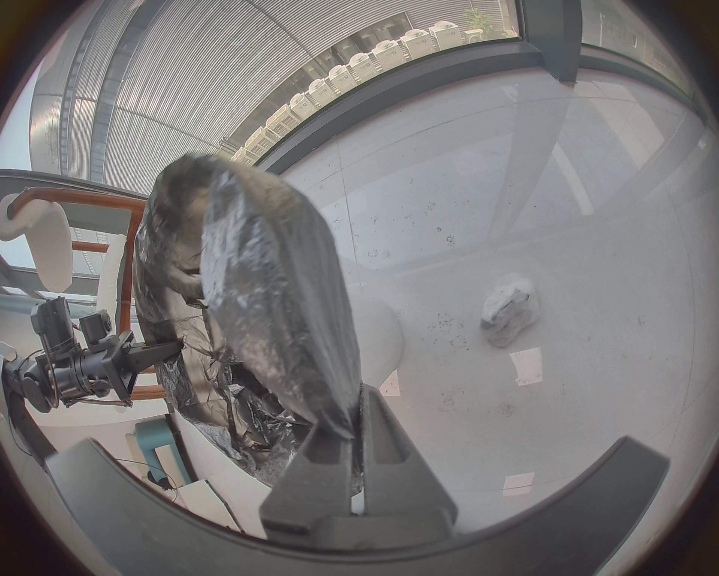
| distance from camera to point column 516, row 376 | 25.3 cm |
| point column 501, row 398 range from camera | 26.0 cm |
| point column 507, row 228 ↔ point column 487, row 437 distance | 37.5 cm |
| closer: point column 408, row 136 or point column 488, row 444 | Point column 488, row 444 |
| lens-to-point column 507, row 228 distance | 27.7 cm |
